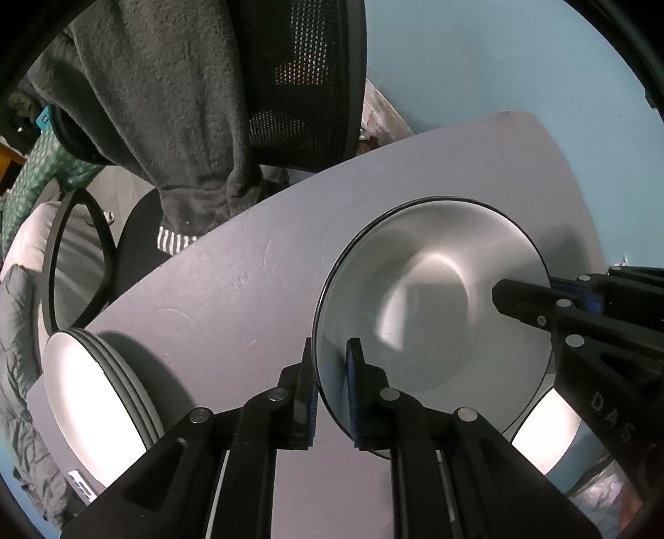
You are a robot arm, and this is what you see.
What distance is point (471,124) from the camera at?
17.6 centimeters.

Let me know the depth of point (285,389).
7.9 centimeters.

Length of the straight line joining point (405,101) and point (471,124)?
32.0 centimeters.

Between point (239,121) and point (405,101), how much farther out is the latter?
19.1 centimeters.

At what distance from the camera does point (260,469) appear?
4.5 centimeters.

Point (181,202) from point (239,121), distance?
20.3 centimeters.

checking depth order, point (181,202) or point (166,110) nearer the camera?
Point (166,110).

